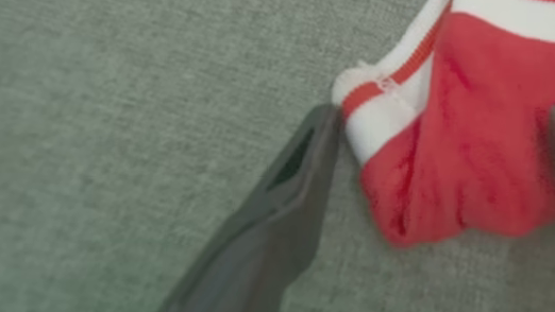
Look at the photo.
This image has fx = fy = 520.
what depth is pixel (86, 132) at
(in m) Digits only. 0.107
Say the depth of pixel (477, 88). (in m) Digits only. 0.100
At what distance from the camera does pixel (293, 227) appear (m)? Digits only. 0.085
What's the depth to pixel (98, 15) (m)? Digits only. 0.118
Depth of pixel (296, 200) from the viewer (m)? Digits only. 0.085
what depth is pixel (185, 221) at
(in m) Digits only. 0.100
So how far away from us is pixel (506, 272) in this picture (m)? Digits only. 0.092
